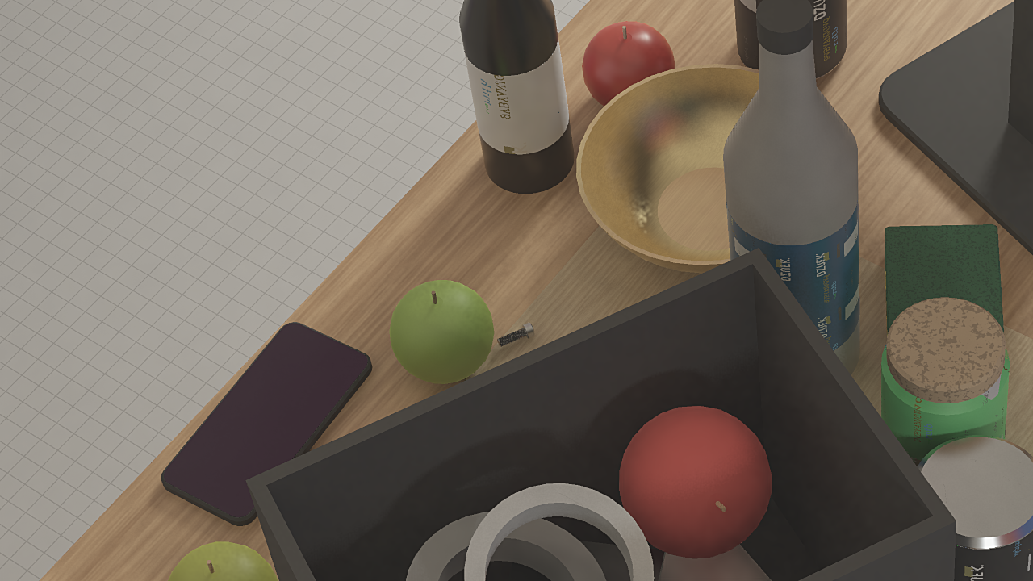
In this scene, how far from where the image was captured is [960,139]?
174.9cm

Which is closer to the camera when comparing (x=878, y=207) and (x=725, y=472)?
(x=725, y=472)

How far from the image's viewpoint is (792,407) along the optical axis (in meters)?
1.48

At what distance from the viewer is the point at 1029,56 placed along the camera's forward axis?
168.4 centimetres

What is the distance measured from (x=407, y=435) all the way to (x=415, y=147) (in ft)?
5.22

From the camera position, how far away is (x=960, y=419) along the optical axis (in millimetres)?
1484

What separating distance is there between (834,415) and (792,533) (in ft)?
0.62

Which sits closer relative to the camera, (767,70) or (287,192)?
(767,70)

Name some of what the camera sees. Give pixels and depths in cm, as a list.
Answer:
- bottle [797,180]: 149.4 cm
- phone [266,420]: 167.1 cm

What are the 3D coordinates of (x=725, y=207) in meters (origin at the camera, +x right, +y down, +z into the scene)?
(0.135, -0.053, 1.741)

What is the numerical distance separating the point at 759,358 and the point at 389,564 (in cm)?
23.5

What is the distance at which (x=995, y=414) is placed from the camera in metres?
1.50

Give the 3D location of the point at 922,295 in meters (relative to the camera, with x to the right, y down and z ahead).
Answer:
(0.250, 0.003, 1.656)

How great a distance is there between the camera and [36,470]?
276.2 cm

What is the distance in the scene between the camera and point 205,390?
110.33 inches

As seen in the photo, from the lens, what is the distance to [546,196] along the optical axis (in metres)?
1.77

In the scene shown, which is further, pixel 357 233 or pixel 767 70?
pixel 357 233

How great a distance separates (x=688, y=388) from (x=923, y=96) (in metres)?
0.38
